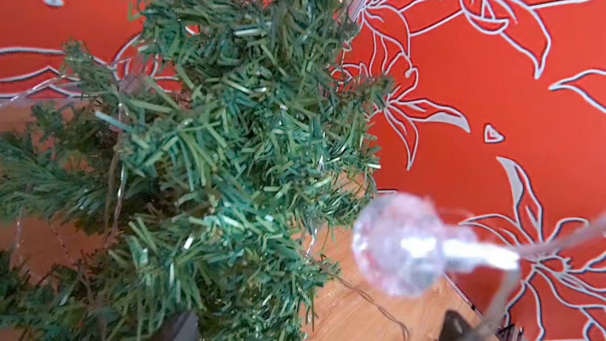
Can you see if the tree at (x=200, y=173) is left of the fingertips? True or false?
true
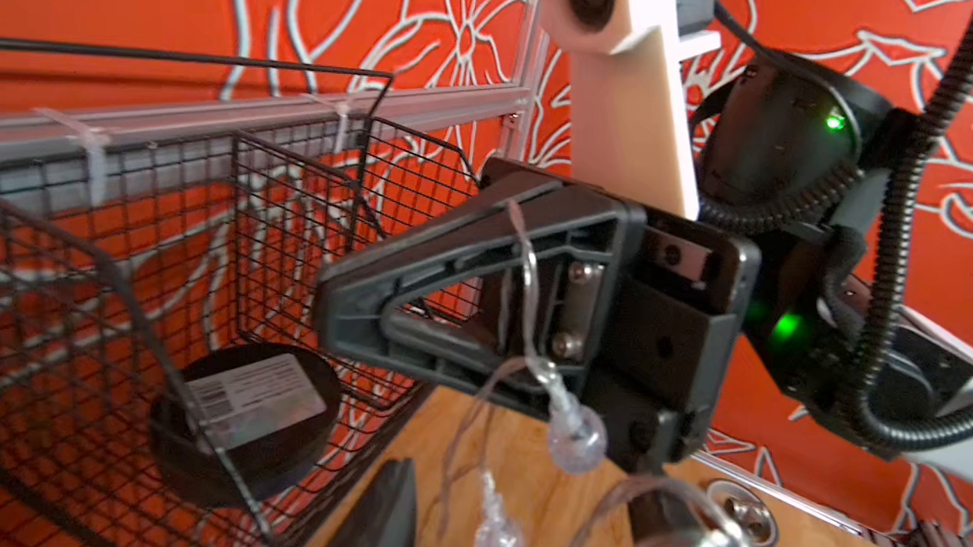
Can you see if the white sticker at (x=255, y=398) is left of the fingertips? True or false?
true
